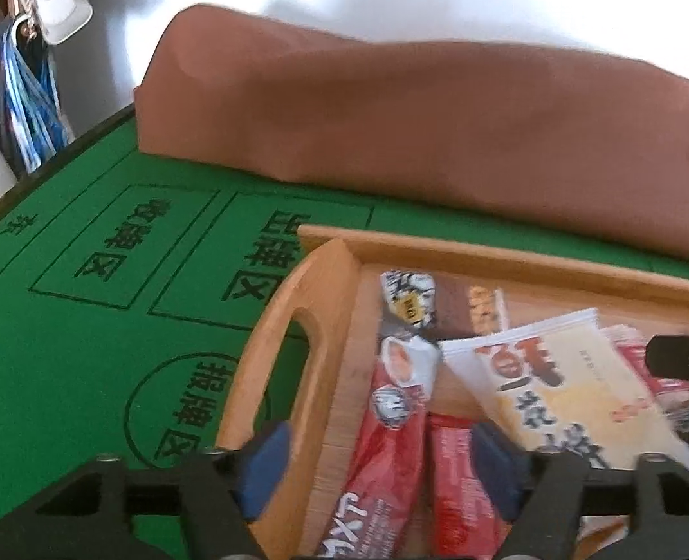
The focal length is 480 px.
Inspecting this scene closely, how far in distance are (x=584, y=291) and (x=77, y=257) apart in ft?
1.214

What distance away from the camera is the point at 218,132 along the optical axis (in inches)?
16.25

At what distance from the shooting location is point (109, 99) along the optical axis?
96.1 centimetres

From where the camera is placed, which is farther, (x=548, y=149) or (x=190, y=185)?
(x=190, y=185)

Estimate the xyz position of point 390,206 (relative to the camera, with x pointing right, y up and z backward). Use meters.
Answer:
(0.038, 0.061, -0.392)

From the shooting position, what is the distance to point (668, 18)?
61.8 cm

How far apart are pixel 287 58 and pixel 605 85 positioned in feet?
0.979

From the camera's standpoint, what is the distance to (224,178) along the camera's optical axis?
429 millimetres

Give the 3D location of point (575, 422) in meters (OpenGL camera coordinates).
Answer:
(0.097, -0.059, -0.179)

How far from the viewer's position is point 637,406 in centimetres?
18.5

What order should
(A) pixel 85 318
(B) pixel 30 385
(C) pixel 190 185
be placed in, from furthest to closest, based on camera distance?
(C) pixel 190 185 → (A) pixel 85 318 → (B) pixel 30 385

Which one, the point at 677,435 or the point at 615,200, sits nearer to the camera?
the point at 677,435

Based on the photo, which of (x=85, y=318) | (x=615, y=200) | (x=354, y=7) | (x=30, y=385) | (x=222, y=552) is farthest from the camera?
(x=354, y=7)

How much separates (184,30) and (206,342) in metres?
0.295

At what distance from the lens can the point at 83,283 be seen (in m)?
0.307

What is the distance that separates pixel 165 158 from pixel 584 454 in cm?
45.6

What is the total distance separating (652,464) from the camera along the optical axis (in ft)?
0.261

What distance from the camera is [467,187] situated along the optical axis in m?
0.377

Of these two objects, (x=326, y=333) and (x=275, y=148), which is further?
(x=275, y=148)

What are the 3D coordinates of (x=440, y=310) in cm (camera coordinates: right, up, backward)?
(5.1, -1.6, -25.0)

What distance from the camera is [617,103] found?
389mm

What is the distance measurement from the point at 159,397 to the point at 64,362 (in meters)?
0.074

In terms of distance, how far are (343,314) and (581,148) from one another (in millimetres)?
276
